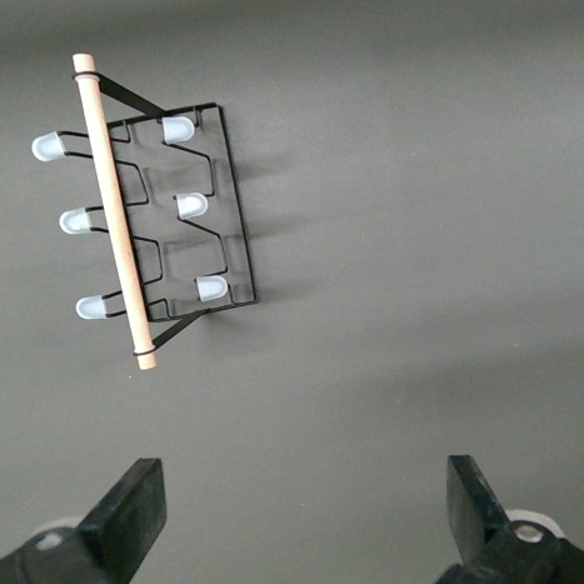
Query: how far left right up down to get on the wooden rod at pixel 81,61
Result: Left 7.2 inches, then up 8.9 inches
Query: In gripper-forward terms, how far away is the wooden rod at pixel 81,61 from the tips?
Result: 8.5 inches
